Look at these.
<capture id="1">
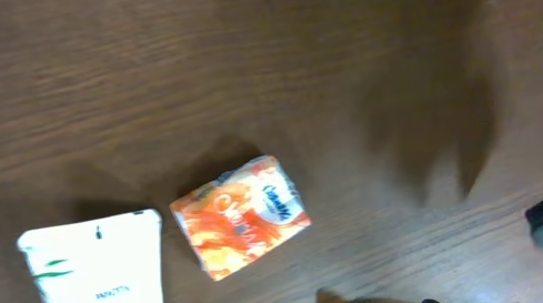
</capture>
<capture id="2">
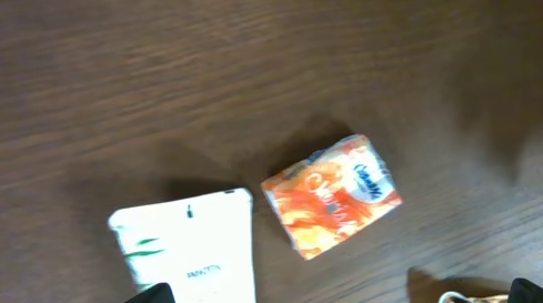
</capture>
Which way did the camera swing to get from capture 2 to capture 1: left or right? right
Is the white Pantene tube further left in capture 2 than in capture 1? no
